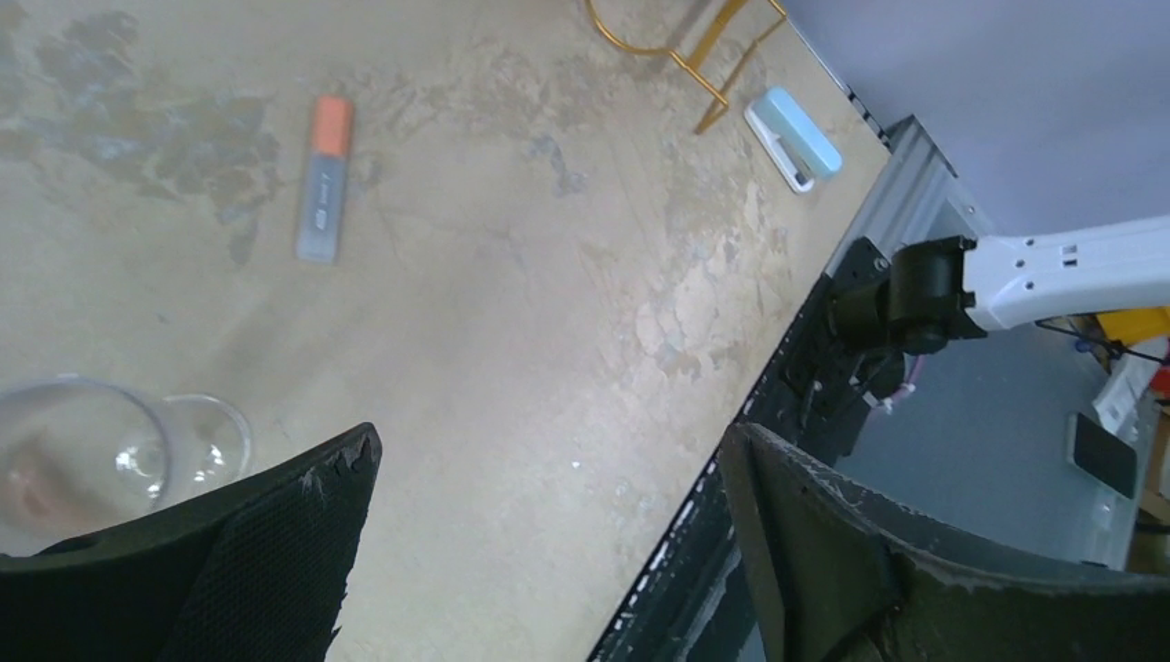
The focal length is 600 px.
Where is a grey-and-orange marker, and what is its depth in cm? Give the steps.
Position in the image: (334, 109)
Edge pixels: (315, 261), (337, 97)
Span in pixels = √((337 − 315)² + (261 − 97)²) = 165 px
Physical span ≈ 11.5 cm
Depth = focal length × physical span ÷ span in pixels = 600 × 11.5 ÷ 165 = 41.8 cm
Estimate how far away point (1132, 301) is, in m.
0.392
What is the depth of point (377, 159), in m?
0.427
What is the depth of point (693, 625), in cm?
47.7
